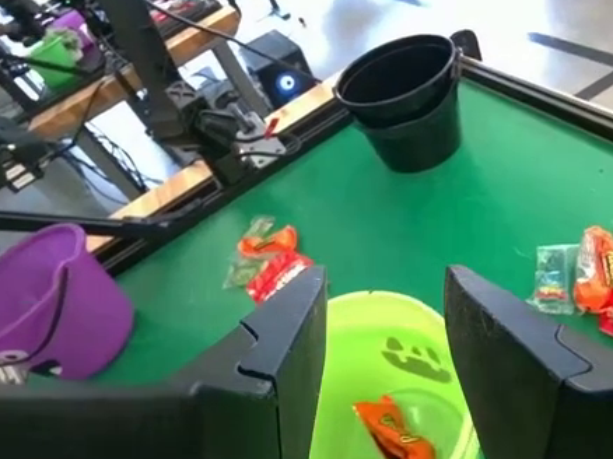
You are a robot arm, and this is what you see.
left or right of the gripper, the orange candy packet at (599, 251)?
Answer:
Right
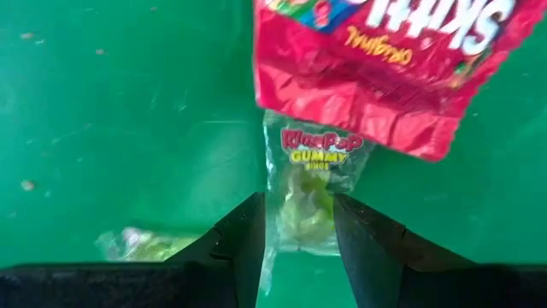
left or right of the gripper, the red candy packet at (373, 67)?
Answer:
Right
